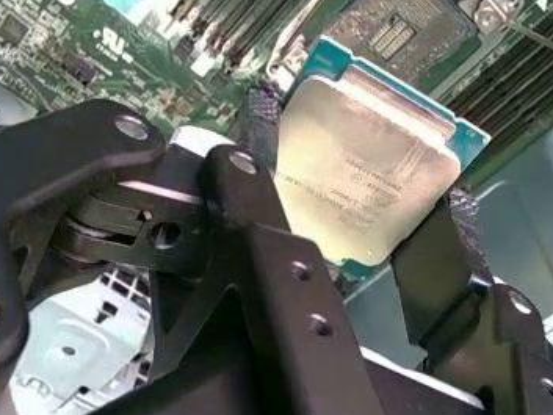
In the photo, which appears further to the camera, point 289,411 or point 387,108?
point 387,108

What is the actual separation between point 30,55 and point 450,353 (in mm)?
251

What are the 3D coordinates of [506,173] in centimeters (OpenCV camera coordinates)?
(11.6, -1.7, 30.9)

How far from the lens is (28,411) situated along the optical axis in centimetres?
31.7

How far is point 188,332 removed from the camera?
0.312ft

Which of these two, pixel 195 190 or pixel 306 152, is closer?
pixel 195 190

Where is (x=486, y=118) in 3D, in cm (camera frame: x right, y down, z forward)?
(10.1, -4.3, 29.6)

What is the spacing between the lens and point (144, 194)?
10.1 centimetres

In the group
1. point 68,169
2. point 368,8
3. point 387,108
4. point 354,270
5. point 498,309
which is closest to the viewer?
point 68,169

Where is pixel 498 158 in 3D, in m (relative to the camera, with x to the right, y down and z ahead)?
(0.112, -0.024, 0.309)

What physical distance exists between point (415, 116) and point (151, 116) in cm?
19.6

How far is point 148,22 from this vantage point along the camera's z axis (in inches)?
11.19

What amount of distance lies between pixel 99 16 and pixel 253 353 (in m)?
0.244

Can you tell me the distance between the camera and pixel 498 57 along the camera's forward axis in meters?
0.281

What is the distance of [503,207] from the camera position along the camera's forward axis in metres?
0.296

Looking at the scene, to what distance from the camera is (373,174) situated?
14.3 centimetres

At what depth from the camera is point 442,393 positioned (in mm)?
90

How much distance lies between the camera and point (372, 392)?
72 millimetres

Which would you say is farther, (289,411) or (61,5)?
(61,5)

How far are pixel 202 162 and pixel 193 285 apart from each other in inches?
0.88

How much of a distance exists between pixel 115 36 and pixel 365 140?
0.189 m

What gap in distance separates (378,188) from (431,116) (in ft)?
0.067

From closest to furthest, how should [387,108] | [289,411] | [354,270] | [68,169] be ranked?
[289,411]
[68,169]
[387,108]
[354,270]
